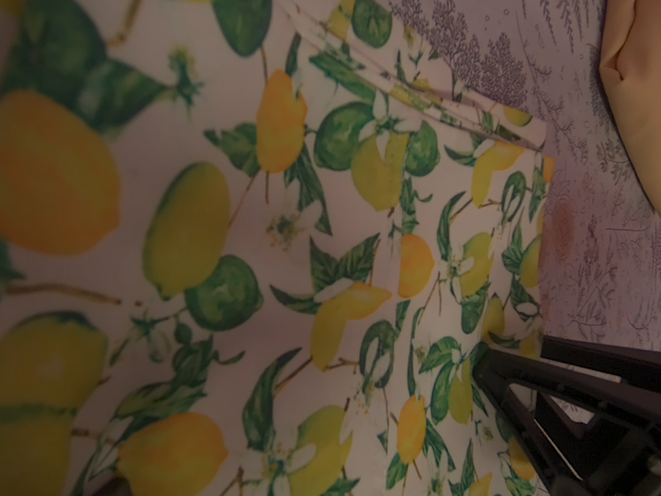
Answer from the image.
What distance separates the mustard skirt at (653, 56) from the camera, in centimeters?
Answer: 29.5 centimeters
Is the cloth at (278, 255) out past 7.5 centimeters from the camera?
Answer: yep
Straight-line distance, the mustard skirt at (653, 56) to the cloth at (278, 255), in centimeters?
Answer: 32.9 centimeters
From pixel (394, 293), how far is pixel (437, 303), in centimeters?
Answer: 2.8 centimeters
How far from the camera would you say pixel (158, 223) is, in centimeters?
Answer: 8.7 centimeters
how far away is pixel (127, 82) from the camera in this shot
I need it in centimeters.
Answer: 7.9 centimeters
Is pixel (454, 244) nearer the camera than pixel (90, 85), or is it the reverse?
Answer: pixel (90, 85)
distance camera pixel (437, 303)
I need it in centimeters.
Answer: 16.2 centimeters
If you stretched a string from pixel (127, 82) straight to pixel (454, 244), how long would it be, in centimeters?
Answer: 12.7 centimeters
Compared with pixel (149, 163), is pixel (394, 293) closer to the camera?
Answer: nope
